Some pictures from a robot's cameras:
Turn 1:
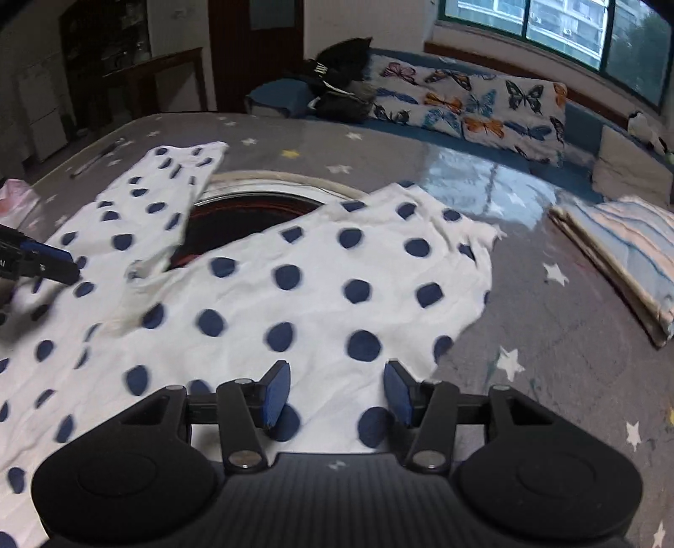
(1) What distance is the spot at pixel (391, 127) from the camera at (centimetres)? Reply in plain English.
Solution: Approximately 132.3cm.
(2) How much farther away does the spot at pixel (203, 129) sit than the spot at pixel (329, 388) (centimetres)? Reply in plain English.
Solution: Just about 28.5cm.
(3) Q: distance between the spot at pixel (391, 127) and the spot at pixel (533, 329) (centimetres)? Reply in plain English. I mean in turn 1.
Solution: approx 138.8cm
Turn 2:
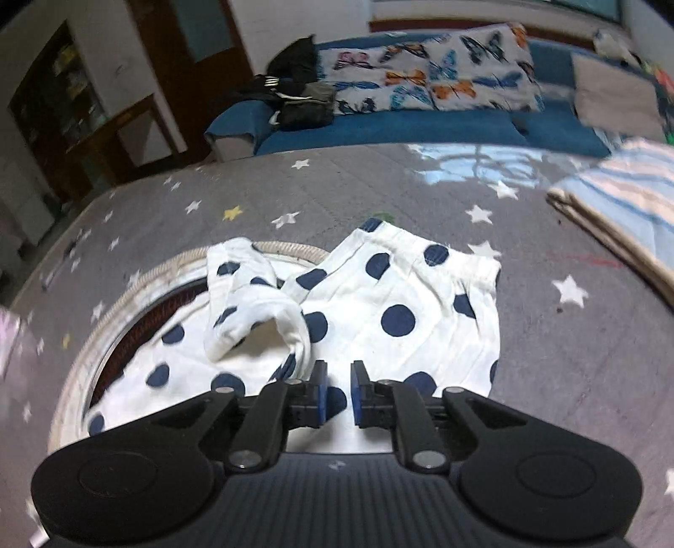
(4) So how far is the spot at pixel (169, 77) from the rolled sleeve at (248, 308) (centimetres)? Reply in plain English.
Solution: Estimated: 270.6cm.
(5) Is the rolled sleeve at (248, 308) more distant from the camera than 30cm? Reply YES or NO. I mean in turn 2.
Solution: NO.
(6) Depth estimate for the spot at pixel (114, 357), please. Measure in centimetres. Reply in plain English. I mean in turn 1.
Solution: Its depth is about 15.9cm.
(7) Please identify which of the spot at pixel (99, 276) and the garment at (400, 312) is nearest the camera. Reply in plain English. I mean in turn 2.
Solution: The garment at (400, 312) is closest.
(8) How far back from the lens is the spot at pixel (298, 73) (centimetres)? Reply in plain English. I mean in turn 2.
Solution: About 137.1cm from the camera.
